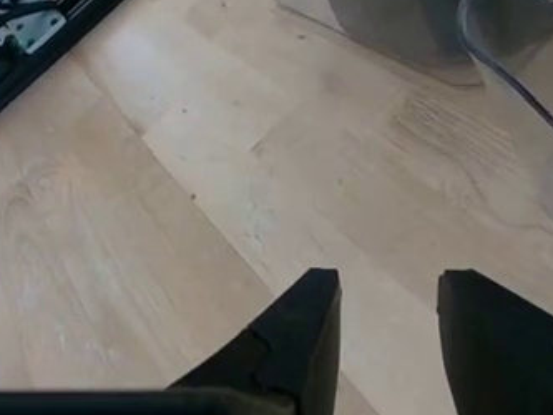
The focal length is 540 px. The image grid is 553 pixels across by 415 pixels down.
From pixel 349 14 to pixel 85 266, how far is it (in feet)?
0.785

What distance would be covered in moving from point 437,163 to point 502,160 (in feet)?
0.110

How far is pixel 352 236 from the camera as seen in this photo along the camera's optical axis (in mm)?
281

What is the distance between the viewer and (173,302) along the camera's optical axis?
12.55 inches

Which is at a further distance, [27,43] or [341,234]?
[27,43]

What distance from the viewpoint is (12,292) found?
399mm

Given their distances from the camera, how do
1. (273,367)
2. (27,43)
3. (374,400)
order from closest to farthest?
(273,367) → (374,400) → (27,43)

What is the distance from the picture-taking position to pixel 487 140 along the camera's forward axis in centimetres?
26.9

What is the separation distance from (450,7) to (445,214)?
0.369ft

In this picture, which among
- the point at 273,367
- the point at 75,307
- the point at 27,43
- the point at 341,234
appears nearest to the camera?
the point at 273,367

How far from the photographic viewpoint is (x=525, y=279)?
0.225 meters

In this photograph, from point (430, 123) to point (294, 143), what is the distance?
3.42 inches

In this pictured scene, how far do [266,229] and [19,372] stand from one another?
180mm

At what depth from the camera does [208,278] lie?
12.40 inches

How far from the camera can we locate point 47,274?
39.1 centimetres

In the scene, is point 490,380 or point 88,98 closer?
point 490,380

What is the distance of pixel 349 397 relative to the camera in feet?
0.782

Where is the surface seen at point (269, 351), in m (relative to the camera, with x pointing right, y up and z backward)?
(-0.001, -0.018, -0.069)

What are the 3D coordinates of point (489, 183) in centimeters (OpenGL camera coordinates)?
(10.5, 1.2, -25.6)

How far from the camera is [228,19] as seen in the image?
45.6 cm

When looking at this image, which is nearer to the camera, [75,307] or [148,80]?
[75,307]

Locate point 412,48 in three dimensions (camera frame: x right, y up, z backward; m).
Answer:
(0.083, 0.096, -0.317)

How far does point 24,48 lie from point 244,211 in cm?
37.8
